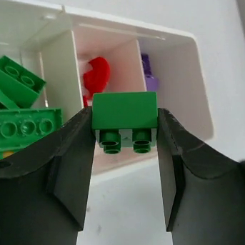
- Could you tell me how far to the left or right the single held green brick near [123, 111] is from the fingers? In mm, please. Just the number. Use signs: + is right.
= -3
